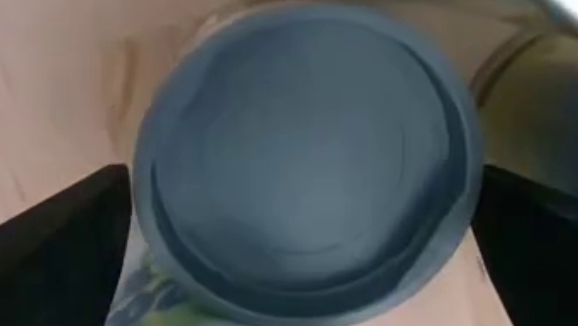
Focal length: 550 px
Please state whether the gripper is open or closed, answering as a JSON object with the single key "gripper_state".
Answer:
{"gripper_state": "open"}
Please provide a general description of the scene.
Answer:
A container with a round blue-grey lid is viewed from above, with a black gripper finger on either side of it. It stands on a pale, light brown surface, and part of its colourful printed side is visible at the lower left. Another rounded, brownish object is partly visible at the right.
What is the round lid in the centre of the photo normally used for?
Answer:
It is normally used to close a container and protect its contents.
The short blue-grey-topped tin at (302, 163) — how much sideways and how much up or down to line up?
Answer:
0.2cm to the left, 0.7cm up.
